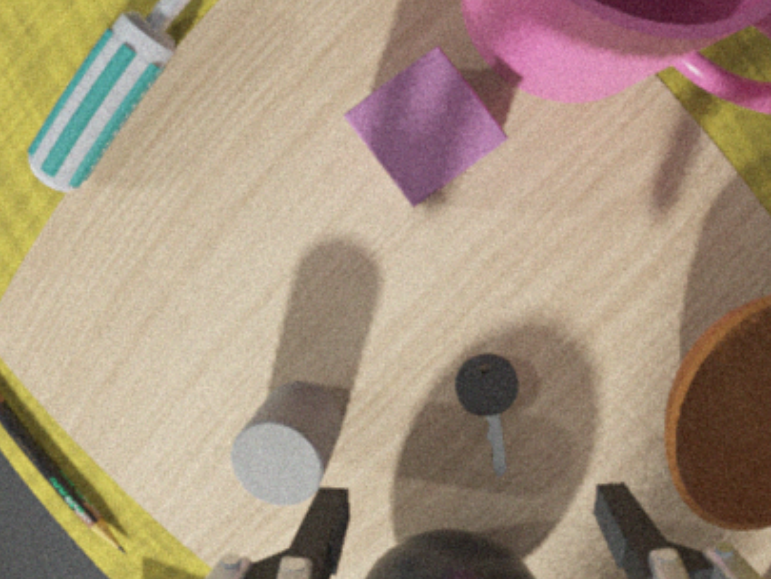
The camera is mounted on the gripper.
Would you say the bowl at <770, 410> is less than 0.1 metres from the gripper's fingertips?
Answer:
Nope.
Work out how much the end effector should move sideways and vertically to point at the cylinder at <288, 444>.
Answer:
Just 0.057 metres left and 0.008 metres up.
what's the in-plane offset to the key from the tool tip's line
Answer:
0.008 metres right and 0.011 metres up to line up with the key.
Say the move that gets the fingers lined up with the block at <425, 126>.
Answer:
Translate 0.014 metres left and 0.104 metres up.
